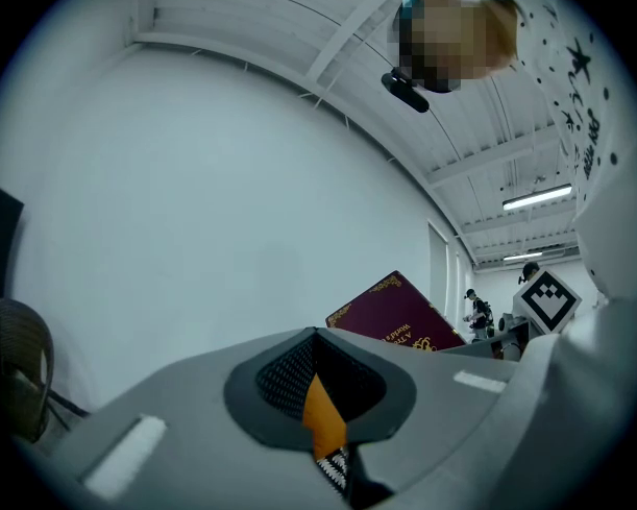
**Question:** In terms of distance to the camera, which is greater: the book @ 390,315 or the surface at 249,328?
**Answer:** surface at 249,328

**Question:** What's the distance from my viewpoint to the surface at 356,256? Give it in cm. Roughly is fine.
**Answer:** 103

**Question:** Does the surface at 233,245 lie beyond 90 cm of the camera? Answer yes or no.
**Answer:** No.

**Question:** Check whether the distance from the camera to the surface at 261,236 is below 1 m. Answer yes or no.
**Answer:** Yes.

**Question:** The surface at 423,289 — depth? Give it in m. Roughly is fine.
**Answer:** 1.52

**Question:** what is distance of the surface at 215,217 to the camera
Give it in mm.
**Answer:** 619

